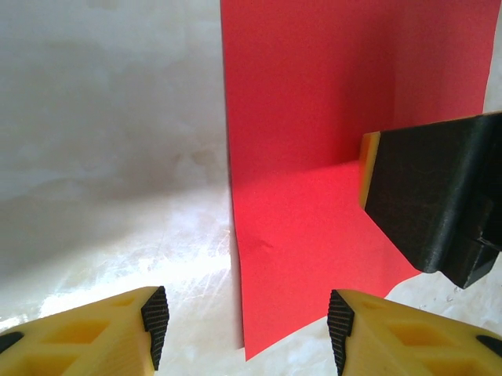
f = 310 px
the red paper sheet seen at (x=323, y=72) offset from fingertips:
Right by 3.4 cm, up by 5.9 cm, forward by 8.3 cm.
